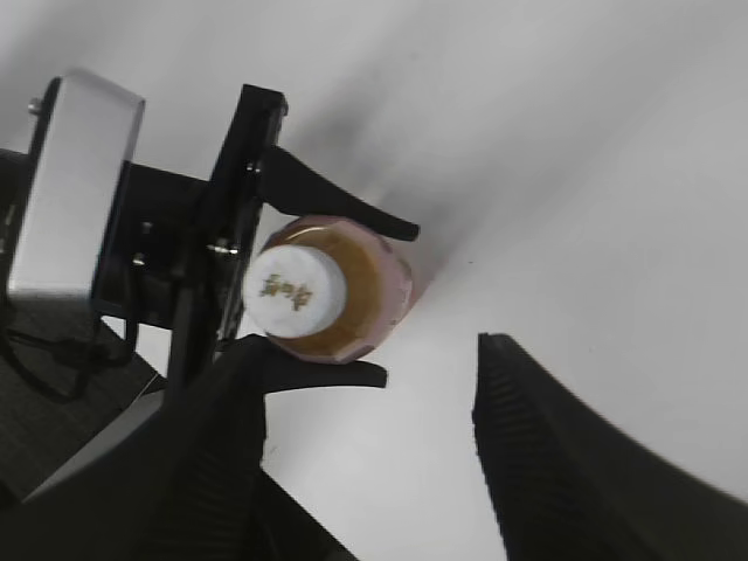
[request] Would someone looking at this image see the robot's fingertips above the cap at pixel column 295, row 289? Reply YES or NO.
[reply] NO.
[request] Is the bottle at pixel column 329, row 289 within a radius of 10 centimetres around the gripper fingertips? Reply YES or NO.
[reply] YES
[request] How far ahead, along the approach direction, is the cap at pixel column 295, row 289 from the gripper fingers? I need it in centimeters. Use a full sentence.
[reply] Along where the gripper points, the separation between its tips and the cap at pixel column 295, row 289 is 5.5 centimetres.
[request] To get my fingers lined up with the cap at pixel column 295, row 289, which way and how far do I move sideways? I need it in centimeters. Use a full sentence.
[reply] The horizontal offset in the image from the tool tip to the cap at pixel column 295, row 289 is 2.2 centimetres left.
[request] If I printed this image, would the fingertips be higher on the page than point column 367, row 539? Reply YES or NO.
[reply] YES.
